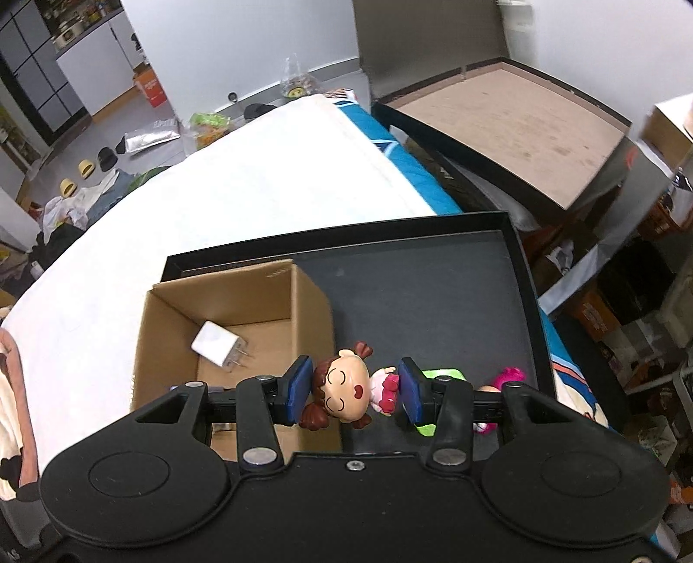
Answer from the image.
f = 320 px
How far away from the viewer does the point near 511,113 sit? 47.6 cm
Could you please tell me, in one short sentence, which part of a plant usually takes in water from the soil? The roots usually take in water from the soil.
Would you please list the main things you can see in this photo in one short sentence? The photo shows a gripper, toy figures, a cardboard box, a white plug adapter, black trays, a white cloth and some slippers.
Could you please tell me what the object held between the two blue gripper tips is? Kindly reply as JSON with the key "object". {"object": "small doll figurine"}
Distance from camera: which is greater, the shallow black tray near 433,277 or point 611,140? point 611,140
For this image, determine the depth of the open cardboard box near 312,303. 25.1 cm
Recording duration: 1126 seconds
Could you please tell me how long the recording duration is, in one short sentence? The recording duration is 1126 seconds.
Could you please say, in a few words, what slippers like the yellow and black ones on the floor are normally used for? Wearing on the feet indoors.
